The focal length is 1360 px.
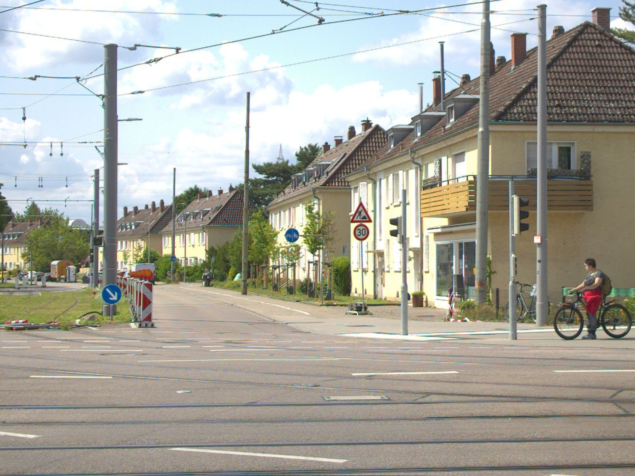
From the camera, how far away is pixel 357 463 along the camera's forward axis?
9.78m

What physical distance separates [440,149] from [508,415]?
4086 centimetres

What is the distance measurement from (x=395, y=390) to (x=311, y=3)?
29.4ft

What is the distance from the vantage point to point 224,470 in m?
9.52

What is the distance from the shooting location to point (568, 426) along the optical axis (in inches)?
470

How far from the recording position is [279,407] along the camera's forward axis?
45.3ft

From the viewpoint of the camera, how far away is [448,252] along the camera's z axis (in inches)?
2075

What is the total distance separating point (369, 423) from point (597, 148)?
114 feet

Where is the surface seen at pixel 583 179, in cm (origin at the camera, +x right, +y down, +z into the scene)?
(867, -191, 4432)

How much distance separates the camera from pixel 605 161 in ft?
149

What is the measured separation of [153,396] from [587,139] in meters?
33.0

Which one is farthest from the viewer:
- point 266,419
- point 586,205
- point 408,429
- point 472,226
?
point 472,226

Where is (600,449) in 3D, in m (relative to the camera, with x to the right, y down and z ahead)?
(2.18, 1.62, 10.47)

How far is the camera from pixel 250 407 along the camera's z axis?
13.7 m

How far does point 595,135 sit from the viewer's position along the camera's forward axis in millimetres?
45396

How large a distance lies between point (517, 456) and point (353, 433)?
6.16 ft

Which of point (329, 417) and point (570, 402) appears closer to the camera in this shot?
point (329, 417)

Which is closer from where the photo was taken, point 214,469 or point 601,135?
point 214,469

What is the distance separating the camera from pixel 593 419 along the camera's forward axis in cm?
1260

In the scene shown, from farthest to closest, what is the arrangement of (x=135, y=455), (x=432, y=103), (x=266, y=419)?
(x=432, y=103)
(x=266, y=419)
(x=135, y=455)

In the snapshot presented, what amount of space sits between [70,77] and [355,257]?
143 feet

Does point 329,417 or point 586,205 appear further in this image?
point 586,205

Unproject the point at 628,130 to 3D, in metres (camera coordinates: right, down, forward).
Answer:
(10.38, -3.57, 45.38)
